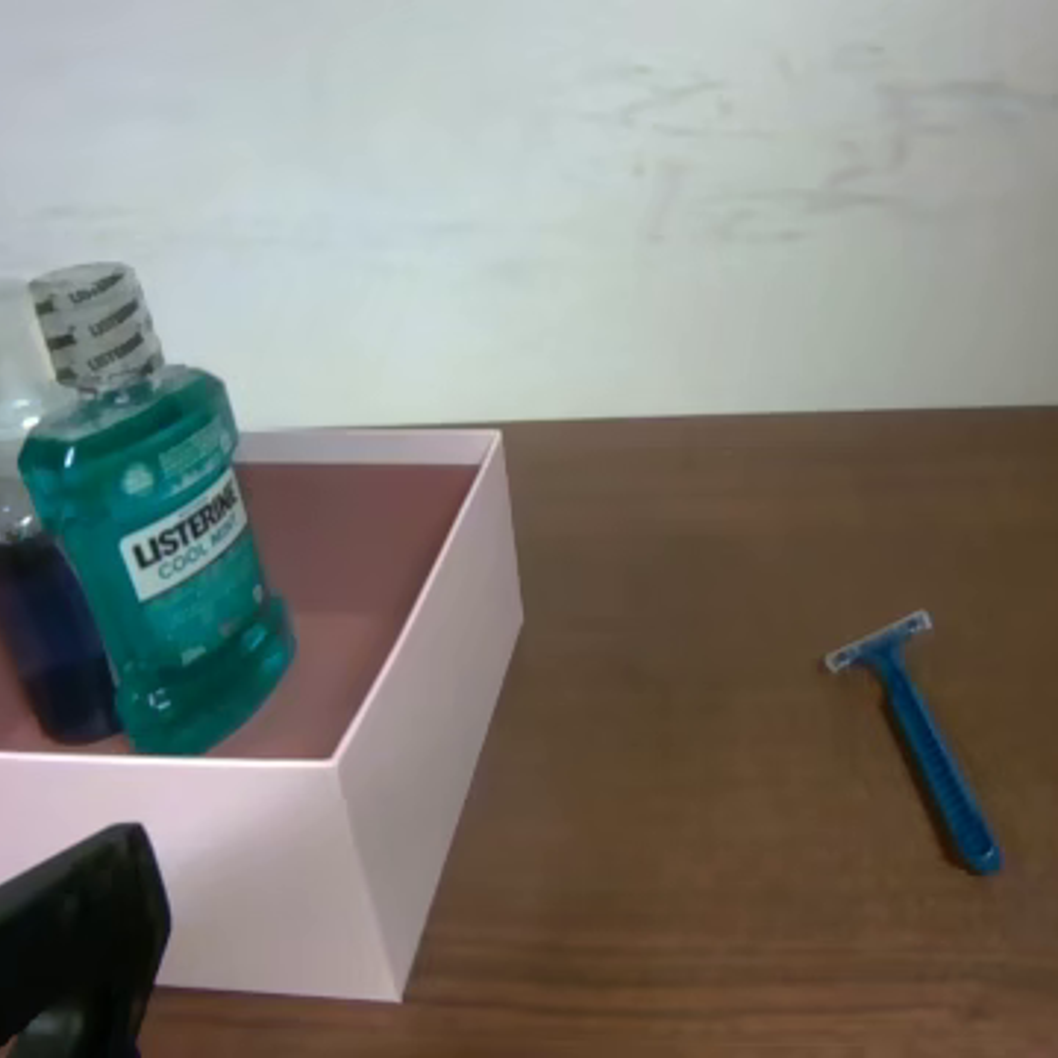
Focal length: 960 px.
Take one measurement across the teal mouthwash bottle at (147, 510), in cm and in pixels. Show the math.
Actual size ≈ 17.5 cm
Opposite edges: (75, 269), (217, 742)
Size in pixels = sqrt((217 - 75)^2 + (742 - 269)^2) = 494 px
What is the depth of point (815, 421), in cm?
61.2
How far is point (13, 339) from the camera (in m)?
0.304
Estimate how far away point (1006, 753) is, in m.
0.343
